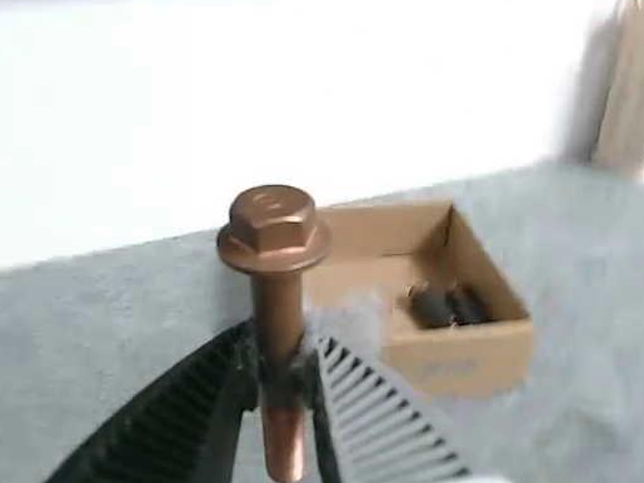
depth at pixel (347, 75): 48.6 cm
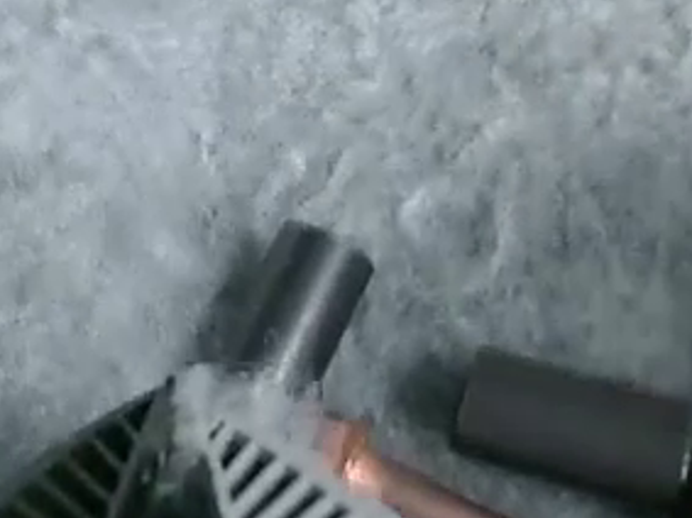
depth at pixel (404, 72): 21.3 cm
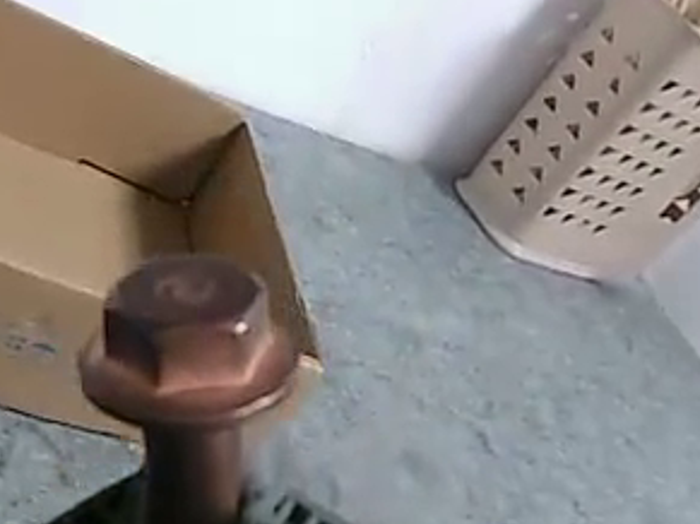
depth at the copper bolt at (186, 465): 10.9 cm
